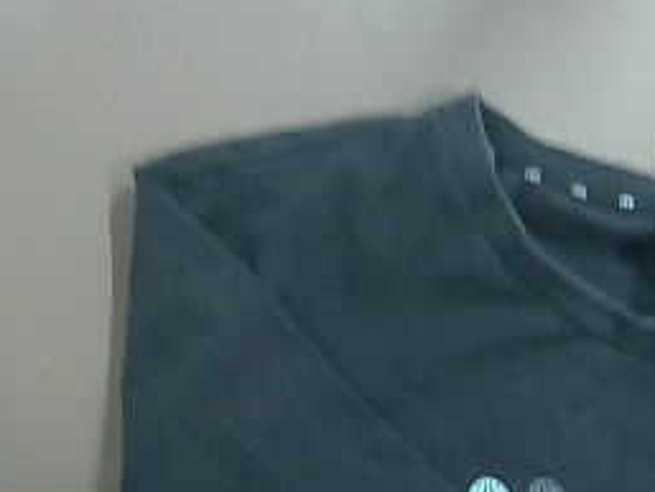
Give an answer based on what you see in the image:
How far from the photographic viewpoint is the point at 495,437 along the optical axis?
45.2 cm

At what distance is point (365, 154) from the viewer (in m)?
0.48

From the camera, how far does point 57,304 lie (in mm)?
433

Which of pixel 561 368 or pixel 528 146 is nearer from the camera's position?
pixel 561 368

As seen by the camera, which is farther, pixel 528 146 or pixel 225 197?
pixel 528 146

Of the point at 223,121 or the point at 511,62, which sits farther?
the point at 511,62

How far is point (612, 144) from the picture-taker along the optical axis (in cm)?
53.6

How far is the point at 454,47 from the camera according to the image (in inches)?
20.95

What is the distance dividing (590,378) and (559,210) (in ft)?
0.24

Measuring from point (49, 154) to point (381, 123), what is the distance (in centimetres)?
13.4

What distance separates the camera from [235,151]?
0.47 m

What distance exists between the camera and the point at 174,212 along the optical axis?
44.5 cm

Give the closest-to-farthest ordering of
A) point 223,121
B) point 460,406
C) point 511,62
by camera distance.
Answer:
point 460,406
point 223,121
point 511,62

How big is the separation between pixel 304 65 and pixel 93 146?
9.9cm

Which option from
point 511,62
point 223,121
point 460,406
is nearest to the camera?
point 460,406

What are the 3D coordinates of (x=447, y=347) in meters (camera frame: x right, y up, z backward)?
(0.047, -0.040, -0.462)

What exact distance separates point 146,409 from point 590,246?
201mm

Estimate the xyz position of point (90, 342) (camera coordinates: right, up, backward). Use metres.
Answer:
(-0.086, -0.035, -0.431)

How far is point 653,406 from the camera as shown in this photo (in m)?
0.48

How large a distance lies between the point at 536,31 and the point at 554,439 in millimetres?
194

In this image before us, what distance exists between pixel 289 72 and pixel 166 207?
93 millimetres

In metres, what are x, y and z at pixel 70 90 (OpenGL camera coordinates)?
(-0.100, 0.060, -0.470)

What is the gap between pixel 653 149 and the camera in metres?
0.54
